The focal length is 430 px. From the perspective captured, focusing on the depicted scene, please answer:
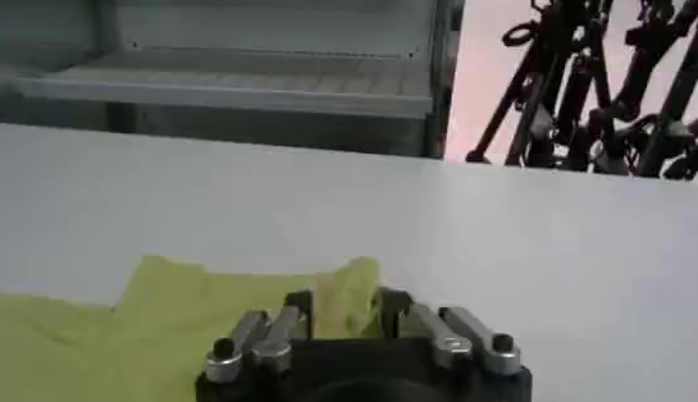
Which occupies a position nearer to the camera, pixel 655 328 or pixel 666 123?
pixel 655 328

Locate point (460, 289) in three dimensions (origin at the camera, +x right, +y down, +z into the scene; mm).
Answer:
(62, 50, 236)

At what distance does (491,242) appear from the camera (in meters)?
0.28

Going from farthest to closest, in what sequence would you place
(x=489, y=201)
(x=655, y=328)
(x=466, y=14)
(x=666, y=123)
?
(x=466, y=14)
(x=666, y=123)
(x=489, y=201)
(x=655, y=328)

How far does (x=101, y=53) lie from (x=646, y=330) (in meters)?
1.37

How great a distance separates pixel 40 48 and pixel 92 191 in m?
0.92

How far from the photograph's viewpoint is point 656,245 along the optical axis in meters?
0.28

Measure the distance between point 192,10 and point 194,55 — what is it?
0.421 ft

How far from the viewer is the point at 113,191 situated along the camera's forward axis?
33.4 centimetres

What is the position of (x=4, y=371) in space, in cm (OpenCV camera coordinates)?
(-15.3, 7.6, 18.1)

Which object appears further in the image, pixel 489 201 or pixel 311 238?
pixel 489 201

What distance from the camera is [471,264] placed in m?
0.26

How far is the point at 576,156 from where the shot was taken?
893 mm

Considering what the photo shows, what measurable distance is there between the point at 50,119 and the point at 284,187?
0.98m

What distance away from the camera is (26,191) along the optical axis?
1.089 feet

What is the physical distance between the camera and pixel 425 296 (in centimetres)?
23.1

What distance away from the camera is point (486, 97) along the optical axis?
113.9cm

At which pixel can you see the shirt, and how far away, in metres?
[78,352], 0.191 metres
